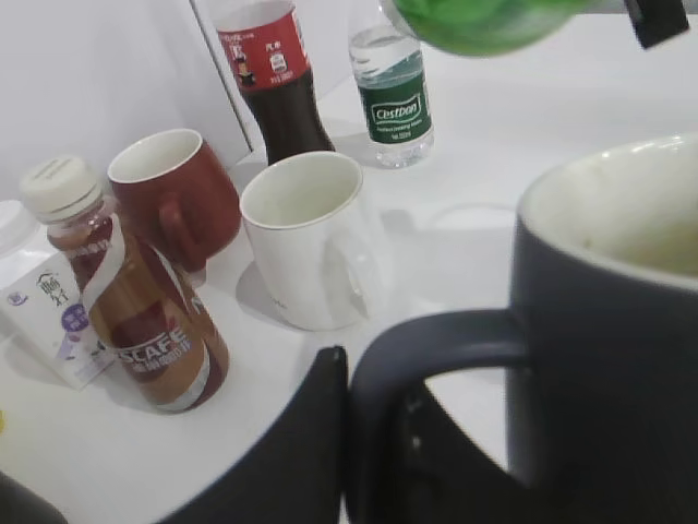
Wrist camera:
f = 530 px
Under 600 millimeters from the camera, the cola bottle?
Yes.
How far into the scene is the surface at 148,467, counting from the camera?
It's about 309 millimeters away.
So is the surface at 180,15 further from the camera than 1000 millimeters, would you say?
No.
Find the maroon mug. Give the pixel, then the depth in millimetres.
175,198, 408 millimeters
